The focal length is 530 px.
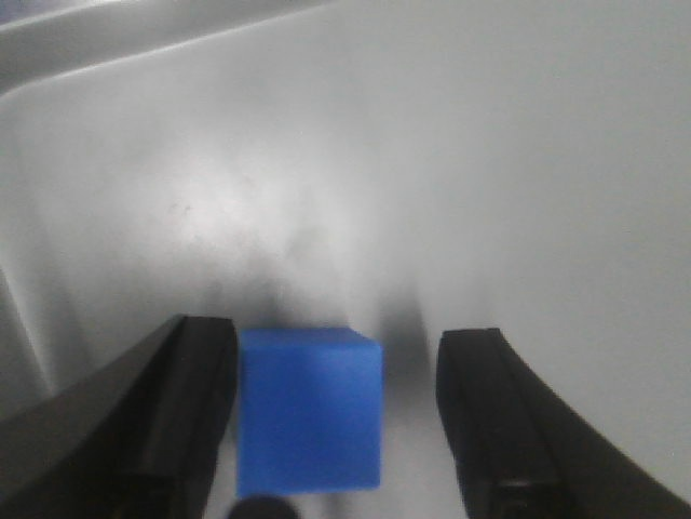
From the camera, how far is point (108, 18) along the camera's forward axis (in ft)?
0.49

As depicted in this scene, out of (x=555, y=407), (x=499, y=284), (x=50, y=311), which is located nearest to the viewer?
(x=555, y=407)

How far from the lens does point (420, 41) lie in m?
0.18

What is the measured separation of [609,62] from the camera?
203 millimetres

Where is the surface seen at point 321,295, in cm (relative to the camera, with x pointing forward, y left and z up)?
(17.0, 0.5, -2.0)

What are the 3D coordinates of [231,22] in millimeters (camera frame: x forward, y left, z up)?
(168, 33, 66)

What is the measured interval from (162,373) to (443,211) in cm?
11.1

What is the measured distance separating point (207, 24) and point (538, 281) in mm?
138

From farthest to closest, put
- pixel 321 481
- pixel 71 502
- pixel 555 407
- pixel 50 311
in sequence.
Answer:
pixel 50 311 > pixel 321 481 > pixel 555 407 > pixel 71 502

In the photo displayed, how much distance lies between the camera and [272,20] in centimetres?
17.1

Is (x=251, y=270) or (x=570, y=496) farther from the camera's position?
(x=251, y=270)

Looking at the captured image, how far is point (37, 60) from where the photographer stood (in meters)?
0.15

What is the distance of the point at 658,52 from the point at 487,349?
168mm

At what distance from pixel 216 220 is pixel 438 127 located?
80mm

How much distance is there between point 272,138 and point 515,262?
0.302ft

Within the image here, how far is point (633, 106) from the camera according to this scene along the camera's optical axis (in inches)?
7.93

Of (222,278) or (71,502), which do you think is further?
(222,278)

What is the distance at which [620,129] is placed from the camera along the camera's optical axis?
19.9cm

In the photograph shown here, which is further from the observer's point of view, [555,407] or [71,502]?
[555,407]

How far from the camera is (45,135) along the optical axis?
158 millimetres

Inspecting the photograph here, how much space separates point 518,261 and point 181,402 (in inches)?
5.15

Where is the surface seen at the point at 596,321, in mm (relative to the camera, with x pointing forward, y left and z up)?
(191, -91, -31)

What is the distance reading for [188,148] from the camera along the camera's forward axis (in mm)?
166
